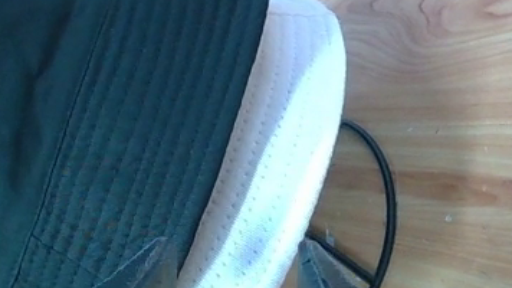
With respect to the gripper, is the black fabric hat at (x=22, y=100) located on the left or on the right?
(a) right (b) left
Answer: b
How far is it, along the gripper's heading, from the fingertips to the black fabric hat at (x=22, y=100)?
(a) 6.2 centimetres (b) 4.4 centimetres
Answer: a
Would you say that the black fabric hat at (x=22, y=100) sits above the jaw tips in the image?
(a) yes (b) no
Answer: a
